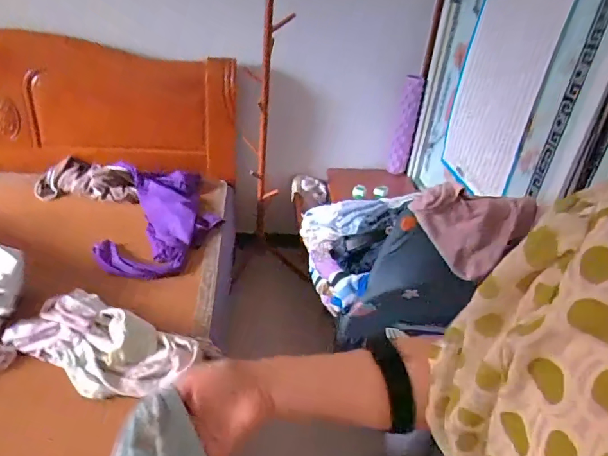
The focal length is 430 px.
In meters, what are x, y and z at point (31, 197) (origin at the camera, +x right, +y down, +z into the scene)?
(-1.284, -0.144, 1.937)

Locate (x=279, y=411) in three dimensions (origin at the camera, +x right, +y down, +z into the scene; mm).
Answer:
(-24, 176, 416)

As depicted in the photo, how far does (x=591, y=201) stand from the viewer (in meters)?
0.24

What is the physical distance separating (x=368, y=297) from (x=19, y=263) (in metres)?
1.01

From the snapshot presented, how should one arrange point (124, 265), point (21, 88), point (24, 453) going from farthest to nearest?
point (21, 88) → point (124, 265) → point (24, 453)

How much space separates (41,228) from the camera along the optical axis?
80.58 inches

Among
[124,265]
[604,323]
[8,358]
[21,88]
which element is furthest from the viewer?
[21,88]

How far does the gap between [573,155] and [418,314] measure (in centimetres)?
57.1

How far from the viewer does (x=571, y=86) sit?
1.12 metres

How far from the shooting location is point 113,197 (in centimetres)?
175.1

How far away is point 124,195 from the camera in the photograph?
1757 mm

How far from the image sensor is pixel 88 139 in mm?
1964

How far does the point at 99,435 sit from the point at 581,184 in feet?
4.32

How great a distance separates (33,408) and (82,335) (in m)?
0.19

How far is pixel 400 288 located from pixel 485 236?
0.28 m

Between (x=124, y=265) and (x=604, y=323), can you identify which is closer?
(x=604, y=323)

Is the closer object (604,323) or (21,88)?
(604,323)

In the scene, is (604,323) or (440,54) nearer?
(604,323)

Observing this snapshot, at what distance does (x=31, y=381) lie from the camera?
995mm

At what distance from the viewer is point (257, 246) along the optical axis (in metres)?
1.98

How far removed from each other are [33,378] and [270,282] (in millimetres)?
1053

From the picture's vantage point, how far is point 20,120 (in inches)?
72.02

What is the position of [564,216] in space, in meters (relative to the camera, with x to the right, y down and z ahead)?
(0.138, -0.006, 0.245)
